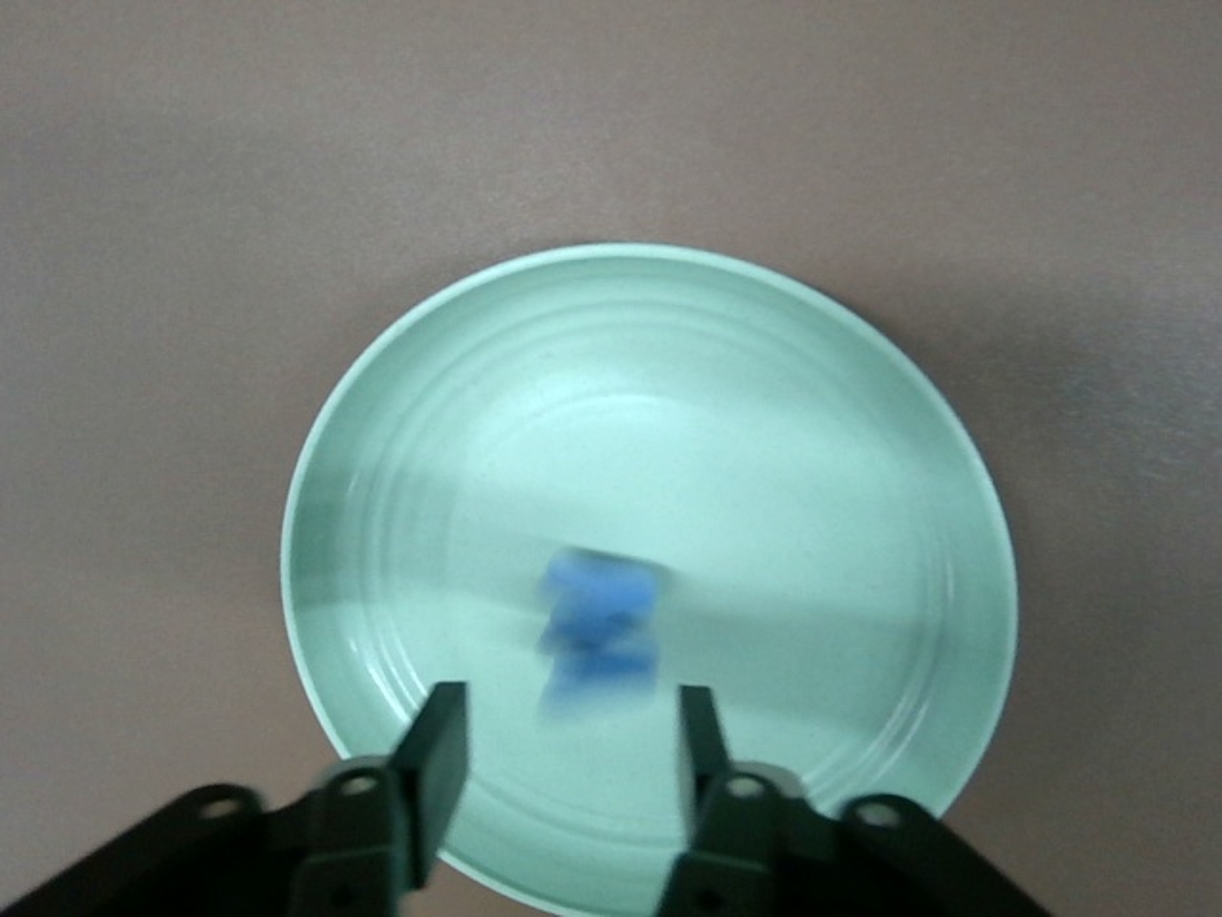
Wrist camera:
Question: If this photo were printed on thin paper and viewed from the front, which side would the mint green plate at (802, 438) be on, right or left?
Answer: right

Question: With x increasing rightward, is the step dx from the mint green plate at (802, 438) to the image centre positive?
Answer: no

